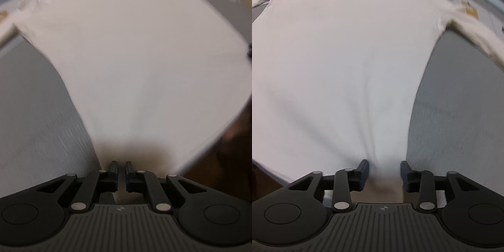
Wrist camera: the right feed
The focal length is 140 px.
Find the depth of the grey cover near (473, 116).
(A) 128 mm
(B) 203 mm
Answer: B
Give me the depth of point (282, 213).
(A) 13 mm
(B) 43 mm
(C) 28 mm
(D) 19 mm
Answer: B
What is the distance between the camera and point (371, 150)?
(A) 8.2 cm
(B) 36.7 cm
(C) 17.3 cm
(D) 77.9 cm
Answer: C
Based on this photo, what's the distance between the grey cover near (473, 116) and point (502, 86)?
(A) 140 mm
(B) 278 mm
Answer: A
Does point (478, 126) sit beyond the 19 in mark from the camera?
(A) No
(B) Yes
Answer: A
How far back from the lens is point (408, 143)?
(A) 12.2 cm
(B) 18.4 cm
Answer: B
